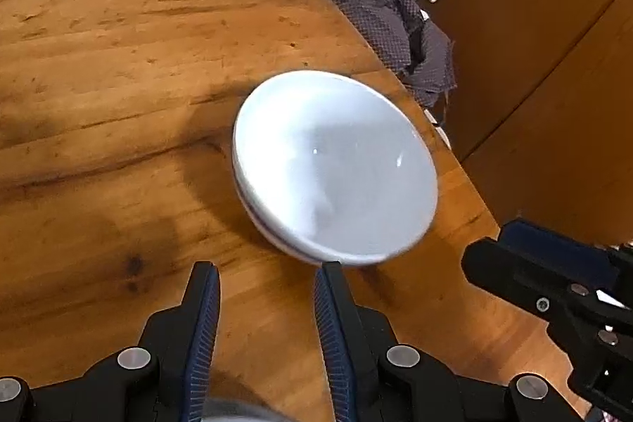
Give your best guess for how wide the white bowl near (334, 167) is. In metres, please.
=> Best guess: 0.110 metres.
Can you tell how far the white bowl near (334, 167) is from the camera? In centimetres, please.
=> It's about 25.6 centimetres away.
